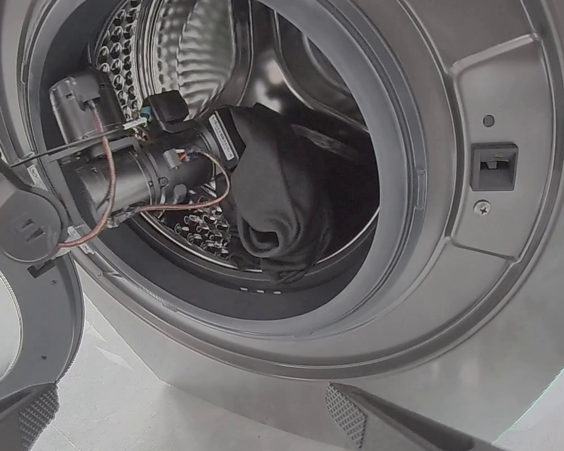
i need the depth for the spot at (246,70)
[1] 0.554 meters
[2] 0.389 meters
[2]
Estimate the distance from the camera to the spot at (409,279).
[1] 0.317 meters
[2] 0.179 meters
[2]
Depth estimate for the spot at (289,194), please.
[1] 0.421 meters
[2] 0.226 meters
[2]
Give me the range from the camera to the spot at (194,2).
[1] 0.176 meters
[2] 0.353 meters
[2]
From where this photo was taken, how far away is the spot at (48,401)?
[1] 0.125 meters
[2] 0.034 meters
[3] 0.066 meters
[4] 0.237 meters
[3]
